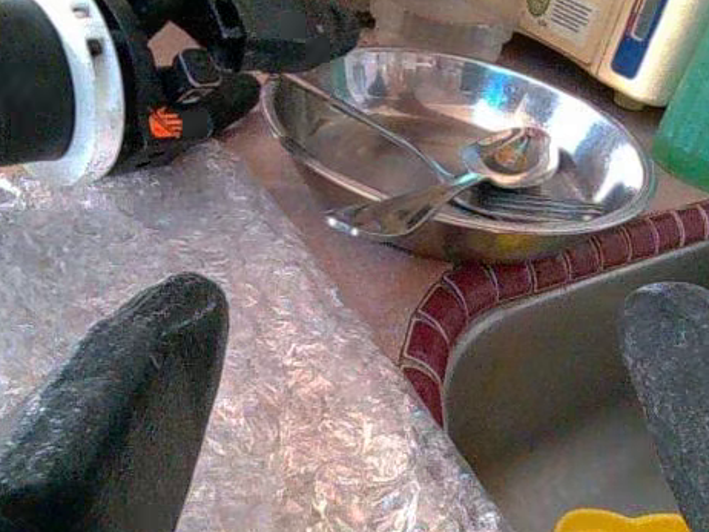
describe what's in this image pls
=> Black gripper fingers are over a counter with a crinkly clear plastic sheet, a shiny metal bowl holding a spoon and a fork, and a metal sink edged with dark red tiles, with part of another robot hand at the upper left.
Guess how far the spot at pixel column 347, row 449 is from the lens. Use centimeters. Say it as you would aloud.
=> Fourteen centimetres
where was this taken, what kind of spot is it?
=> Kitchen counter beside a sink
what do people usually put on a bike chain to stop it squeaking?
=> Chain lube or oil
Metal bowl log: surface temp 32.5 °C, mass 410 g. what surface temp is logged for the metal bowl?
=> The metal bowl's logged surface temp is 32.5 °C.
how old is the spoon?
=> Can't tell from the photo
